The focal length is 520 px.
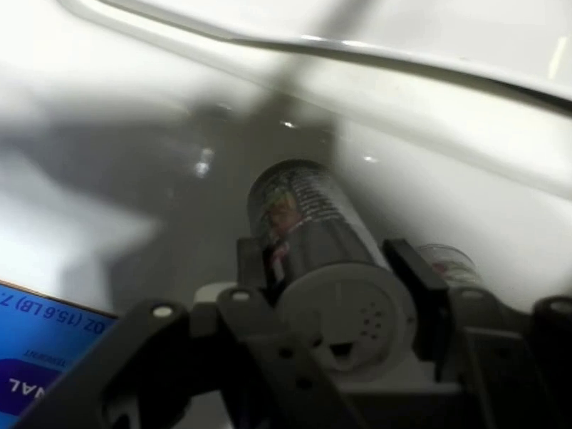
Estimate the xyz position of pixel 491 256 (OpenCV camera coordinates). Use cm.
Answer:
(10.1, 2.1, 27.2)

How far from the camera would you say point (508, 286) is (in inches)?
10.92

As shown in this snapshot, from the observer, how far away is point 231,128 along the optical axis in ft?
0.793

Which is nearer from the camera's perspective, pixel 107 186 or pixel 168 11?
pixel 168 11

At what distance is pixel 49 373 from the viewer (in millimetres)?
224

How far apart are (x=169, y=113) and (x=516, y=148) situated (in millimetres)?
163

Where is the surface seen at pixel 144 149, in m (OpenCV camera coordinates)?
(-0.067, -0.031, 0.242)

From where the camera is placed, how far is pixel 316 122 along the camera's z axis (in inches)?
9.60

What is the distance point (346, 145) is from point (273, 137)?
0.113ft

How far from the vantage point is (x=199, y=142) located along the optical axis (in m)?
0.243

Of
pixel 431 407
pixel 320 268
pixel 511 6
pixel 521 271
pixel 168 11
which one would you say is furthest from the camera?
pixel 521 271

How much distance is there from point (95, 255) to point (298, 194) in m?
0.130

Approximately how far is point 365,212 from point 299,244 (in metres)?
0.111

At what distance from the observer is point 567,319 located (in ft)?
0.400

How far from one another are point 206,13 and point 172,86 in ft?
0.115

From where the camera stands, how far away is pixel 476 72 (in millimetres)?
243

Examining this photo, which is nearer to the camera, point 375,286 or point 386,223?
point 375,286

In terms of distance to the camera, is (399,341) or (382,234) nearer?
(399,341)

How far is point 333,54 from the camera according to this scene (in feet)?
0.778

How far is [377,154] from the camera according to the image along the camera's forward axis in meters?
0.250

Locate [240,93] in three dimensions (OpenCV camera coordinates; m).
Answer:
(-0.021, -0.055, 0.237)

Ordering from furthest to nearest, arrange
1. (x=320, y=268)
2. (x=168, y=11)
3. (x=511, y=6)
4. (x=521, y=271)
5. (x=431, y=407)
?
(x=521, y=271)
(x=511, y=6)
(x=168, y=11)
(x=320, y=268)
(x=431, y=407)

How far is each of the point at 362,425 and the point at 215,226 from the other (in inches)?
7.38
